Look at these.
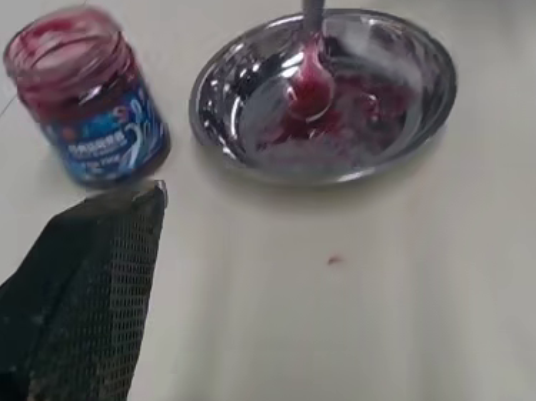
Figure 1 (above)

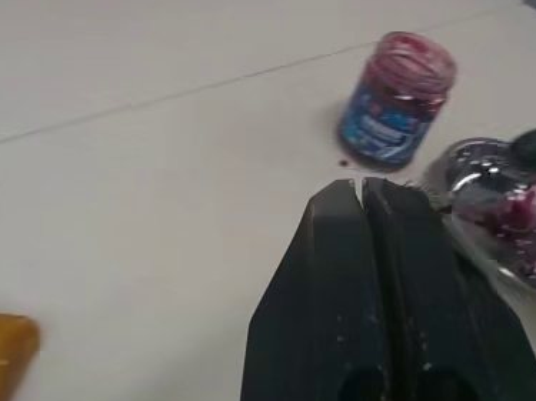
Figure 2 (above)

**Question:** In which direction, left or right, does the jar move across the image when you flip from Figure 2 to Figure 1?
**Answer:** left

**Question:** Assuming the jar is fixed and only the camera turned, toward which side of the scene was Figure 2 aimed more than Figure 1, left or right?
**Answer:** left

